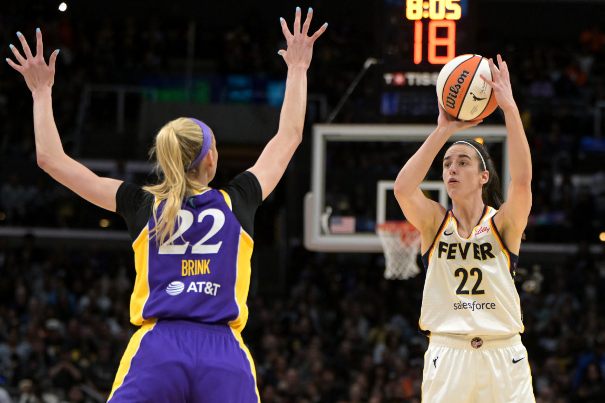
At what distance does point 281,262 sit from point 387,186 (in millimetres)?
15757

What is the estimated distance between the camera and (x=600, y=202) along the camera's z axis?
104ft

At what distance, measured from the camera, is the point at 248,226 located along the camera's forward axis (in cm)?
647

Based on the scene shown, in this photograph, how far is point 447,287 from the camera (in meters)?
8.71

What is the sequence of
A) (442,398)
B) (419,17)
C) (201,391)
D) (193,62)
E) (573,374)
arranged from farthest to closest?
(193,62), (573,374), (419,17), (442,398), (201,391)

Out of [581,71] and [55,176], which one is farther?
[581,71]

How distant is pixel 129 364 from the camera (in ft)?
19.9

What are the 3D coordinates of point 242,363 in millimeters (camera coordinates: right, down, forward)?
(-226, 612, 6081)

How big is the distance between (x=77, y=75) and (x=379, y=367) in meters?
13.8

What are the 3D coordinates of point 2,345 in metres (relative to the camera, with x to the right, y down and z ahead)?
(-4.86, 2.34, 26.09)

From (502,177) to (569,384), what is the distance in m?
9.14

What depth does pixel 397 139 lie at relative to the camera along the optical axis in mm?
17343

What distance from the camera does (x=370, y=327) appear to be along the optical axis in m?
29.5

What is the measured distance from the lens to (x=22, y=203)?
32.6 m

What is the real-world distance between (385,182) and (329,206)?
0.81 meters

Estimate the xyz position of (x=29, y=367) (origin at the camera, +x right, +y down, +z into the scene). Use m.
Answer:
(-4.27, 2.59, 25.15)

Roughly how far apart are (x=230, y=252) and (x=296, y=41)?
1516 millimetres

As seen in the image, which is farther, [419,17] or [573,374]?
[573,374]

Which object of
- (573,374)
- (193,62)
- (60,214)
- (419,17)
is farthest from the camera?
(193,62)

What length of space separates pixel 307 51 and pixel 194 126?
3.58ft

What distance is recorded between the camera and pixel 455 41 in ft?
53.5

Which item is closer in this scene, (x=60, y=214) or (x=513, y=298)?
(x=513, y=298)

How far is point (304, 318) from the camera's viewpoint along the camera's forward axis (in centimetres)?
2923
